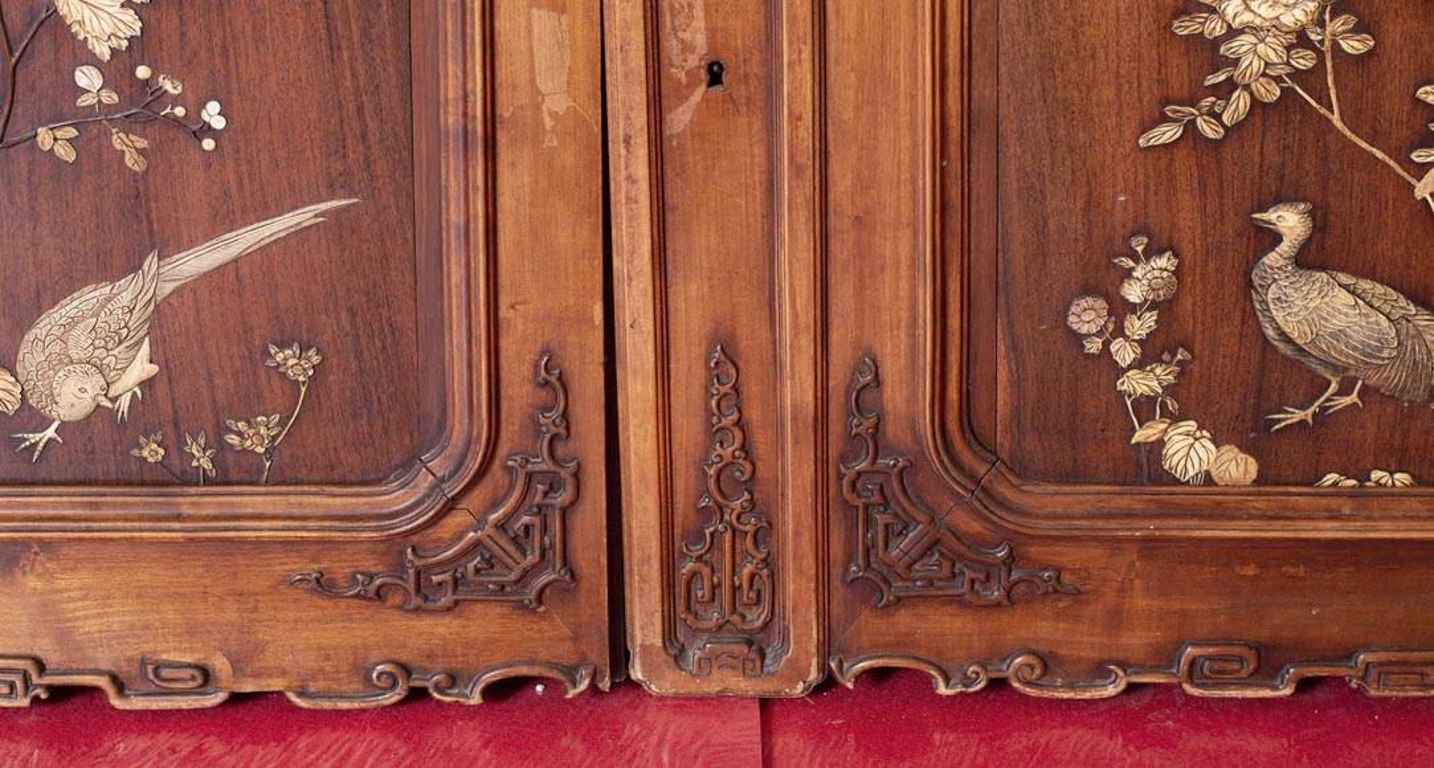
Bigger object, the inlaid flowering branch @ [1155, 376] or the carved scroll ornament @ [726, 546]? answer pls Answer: the carved scroll ornament
